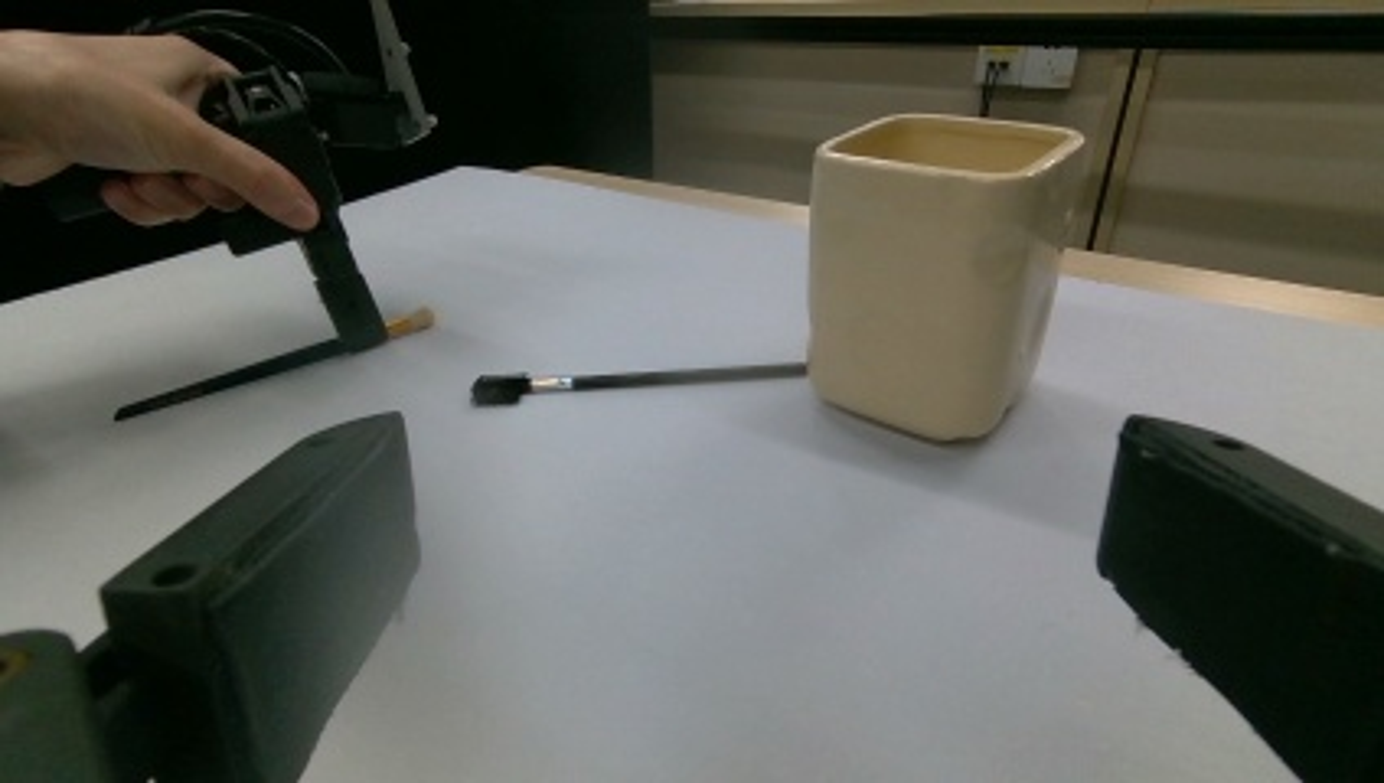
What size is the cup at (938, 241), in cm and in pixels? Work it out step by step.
True size ≈ 13.4 cm
Opposite edges: (917, 433), (952, 119)
Size in pixels = √((952 - 917)² + (433 - 119)²) = 316 px
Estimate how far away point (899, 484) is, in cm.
26.9
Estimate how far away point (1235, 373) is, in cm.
32.1
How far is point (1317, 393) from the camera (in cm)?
30.4
